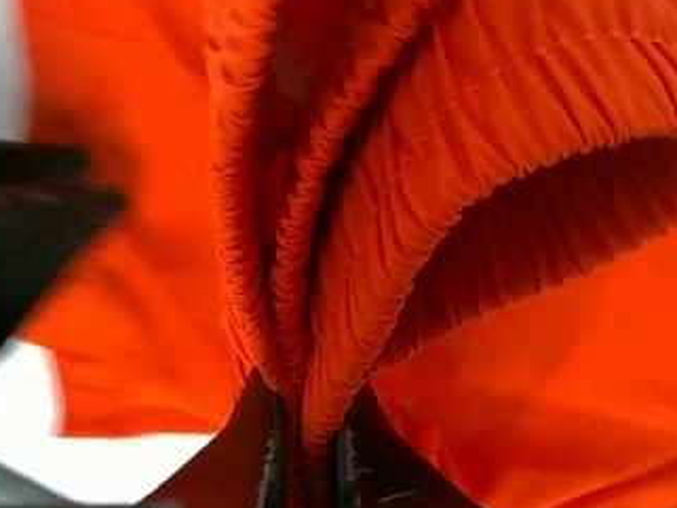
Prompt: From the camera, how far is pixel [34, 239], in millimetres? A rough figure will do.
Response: 289

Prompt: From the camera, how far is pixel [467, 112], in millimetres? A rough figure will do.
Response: 111

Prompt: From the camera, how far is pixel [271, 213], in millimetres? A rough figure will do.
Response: 129

